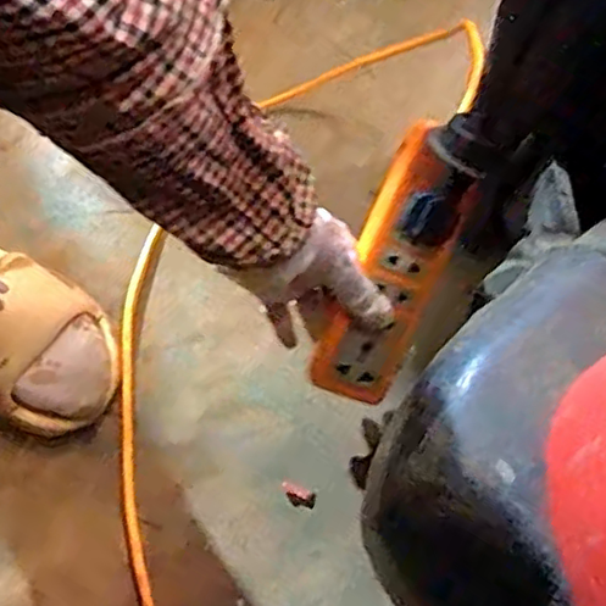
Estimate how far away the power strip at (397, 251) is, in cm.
47.8
